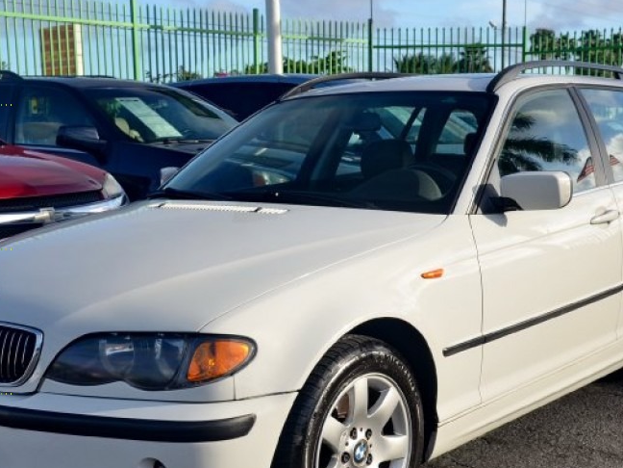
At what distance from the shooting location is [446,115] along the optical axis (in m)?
4.30

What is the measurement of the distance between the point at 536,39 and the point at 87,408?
1797 centimetres

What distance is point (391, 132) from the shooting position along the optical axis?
4379 mm

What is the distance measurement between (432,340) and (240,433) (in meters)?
0.89

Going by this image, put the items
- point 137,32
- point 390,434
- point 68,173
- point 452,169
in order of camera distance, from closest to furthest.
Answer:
1. point 390,434
2. point 452,169
3. point 68,173
4. point 137,32

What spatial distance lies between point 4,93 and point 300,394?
582 cm

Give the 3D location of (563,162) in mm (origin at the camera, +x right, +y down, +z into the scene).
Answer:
(1083, -306, 4467)

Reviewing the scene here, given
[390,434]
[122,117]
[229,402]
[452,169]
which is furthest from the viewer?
[122,117]

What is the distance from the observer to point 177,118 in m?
8.12

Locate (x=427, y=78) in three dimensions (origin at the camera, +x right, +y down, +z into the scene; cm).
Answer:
(53, -71, 475)

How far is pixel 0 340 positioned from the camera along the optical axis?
10.3 feet

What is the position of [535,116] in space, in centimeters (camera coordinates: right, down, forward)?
(94, -50, 440)

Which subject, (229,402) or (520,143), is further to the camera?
(520,143)

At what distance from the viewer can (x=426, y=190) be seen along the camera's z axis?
395cm

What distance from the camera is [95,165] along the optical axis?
292 inches

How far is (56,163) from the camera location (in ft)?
18.9

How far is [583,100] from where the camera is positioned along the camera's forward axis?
15.7ft

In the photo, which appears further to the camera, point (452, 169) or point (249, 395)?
point (452, 169)

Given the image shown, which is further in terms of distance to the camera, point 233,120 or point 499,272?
point 233,120

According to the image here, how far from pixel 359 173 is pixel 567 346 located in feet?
3.64

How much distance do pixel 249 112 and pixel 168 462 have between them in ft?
25.5

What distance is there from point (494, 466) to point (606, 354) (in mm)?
831

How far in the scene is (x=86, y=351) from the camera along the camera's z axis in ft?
9.75
